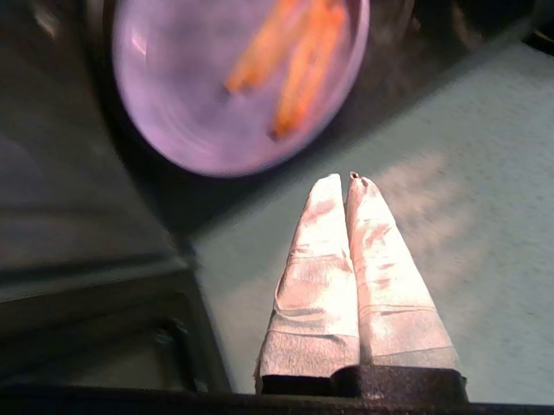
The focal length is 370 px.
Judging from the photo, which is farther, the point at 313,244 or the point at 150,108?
the point at 150,108

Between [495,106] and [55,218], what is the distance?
32.5cm

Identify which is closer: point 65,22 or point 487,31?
point 487,31

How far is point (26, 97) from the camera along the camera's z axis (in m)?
0.310

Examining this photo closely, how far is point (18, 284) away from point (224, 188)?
151 mm

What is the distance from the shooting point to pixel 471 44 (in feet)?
0.727

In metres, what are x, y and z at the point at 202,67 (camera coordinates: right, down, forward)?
(-0.059, -0.113, 0.304)

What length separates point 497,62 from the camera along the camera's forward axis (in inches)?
9.72

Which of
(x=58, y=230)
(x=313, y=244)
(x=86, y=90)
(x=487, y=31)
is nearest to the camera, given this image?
(x=313, y=244)

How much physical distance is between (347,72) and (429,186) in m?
0.103

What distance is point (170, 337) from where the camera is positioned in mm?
309

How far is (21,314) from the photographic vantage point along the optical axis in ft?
0.763

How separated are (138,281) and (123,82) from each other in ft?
0.532

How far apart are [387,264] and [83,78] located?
0.353 m

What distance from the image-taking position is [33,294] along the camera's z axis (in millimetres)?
241

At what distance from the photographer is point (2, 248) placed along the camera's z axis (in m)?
0.245

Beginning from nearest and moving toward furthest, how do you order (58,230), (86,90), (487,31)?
(487,31) → (58,230) → (86,90)

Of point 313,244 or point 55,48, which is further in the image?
point 55,48

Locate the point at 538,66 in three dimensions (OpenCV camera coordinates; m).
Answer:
(0.175, -0.095, 0.236)

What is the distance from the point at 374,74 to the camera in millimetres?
245

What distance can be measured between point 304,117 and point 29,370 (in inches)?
8.92

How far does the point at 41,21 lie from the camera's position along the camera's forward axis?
336 mm

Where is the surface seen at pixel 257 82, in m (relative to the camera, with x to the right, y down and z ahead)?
(-0.014, -0.092, 0.277)
